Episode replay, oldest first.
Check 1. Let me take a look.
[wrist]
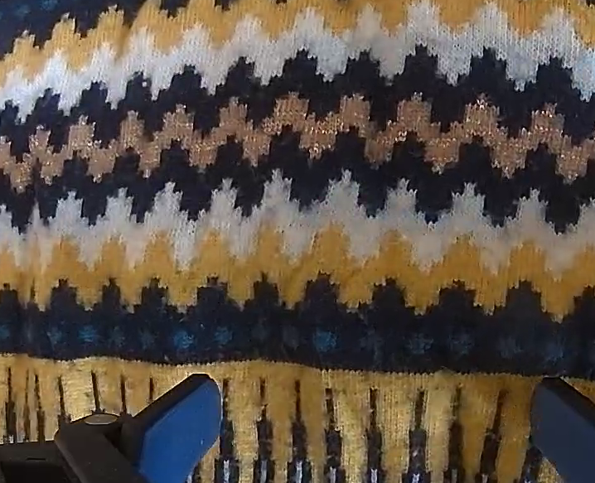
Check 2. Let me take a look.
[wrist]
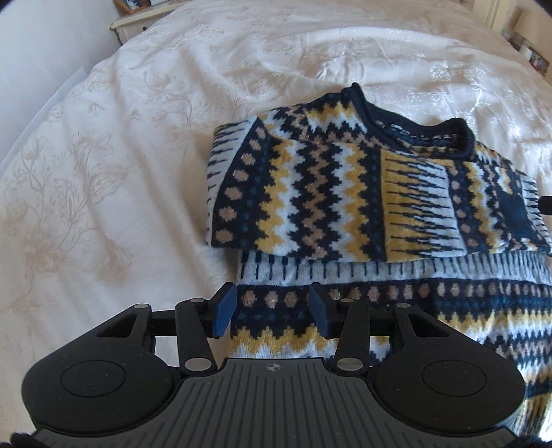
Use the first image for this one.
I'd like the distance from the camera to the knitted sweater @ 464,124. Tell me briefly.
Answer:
5.8 inches or so.
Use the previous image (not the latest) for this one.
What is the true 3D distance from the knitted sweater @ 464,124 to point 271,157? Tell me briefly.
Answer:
It comes to 2.0 inches.
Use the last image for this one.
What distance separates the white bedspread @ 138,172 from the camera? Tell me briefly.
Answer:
Depth: 9.3 inches.
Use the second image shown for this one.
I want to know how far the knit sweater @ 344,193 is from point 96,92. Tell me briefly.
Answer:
Around 16.5 inches, point to point.
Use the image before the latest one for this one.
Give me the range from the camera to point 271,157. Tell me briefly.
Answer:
6.3 inches from the camera.
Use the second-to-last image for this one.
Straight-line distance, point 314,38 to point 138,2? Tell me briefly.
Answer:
I'd say 2.4 inches.
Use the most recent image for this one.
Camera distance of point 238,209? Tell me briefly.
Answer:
Somewhere near 7.5 inches.
